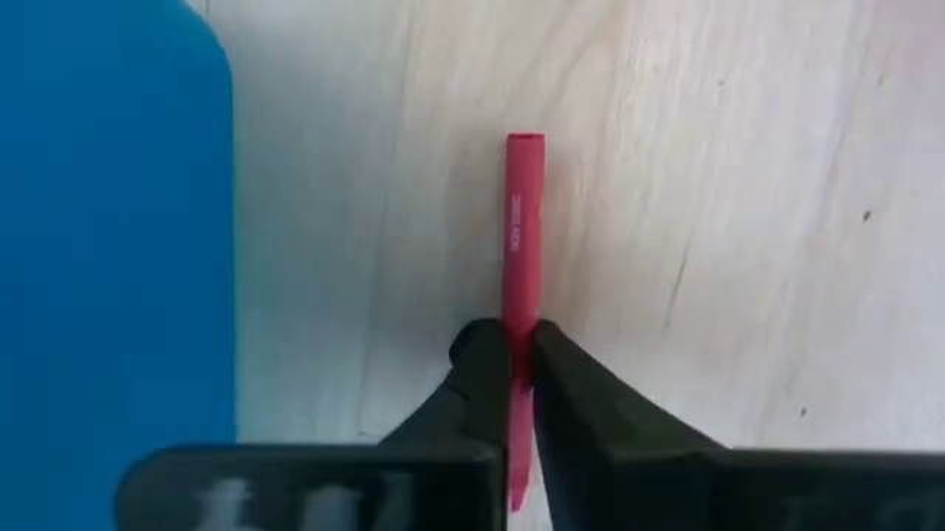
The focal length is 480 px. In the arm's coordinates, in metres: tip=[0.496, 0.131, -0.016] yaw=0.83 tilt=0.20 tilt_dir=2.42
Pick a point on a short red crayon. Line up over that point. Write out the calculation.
Short red crayon: at (520, 221)
Spot straight below the gripper: (517, 342)
Offset right in the picture ≈ -0.001 m
Offset up in the picture ≈ 0.029 m
Picture right, in the arm's axes = (cos(yaw), sin(yaw)) = (cos(0.83), sin(0.83)) = (0.675, 0.738)
Picture up, in the arm's axes = (-sin(yaw), cos(yaw)) = (-0.738, 0.675)
Move = offset right × picture right + offset up × picture up = -0.001 × (0.675, 0.738) + 0.029 × (-0.738, 0.675) = (-0.022, 0.019) m
Target = tip + move = (0.496, 0.131) + (-0.022, 0.019) = (0.474, 0.150) m
Length of the move = √((-0.022)² + 0.019²) = 0.029 m
Lined up before the move (within 0.02 m)? 0.029 ≥ 0.02, so no
